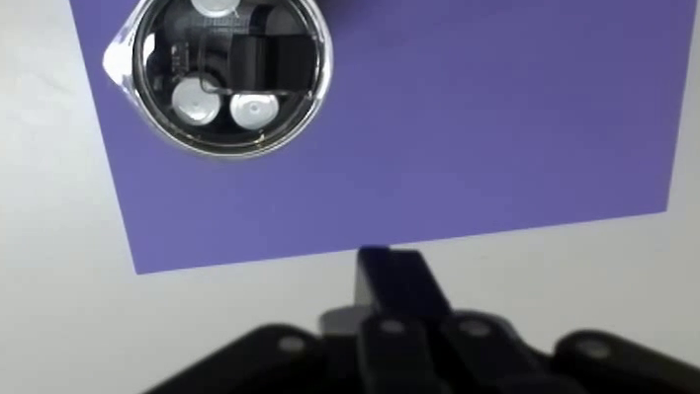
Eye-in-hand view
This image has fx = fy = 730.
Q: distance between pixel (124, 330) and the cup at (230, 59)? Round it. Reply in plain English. Close to 9in.
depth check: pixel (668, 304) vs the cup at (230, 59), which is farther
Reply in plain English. My answer is pixel (668, 304).
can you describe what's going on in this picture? a camera on a gripper is looking down at a pale surface with a big purple sheet lying on it. a round container with a clear lid sits near the upper left of the sheet. the dark gripper fingers show at the bottom of the view.
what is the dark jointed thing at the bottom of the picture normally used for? gripping and picking things up
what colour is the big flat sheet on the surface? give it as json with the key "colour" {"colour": "purple"}
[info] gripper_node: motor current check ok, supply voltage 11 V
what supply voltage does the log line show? 11 V
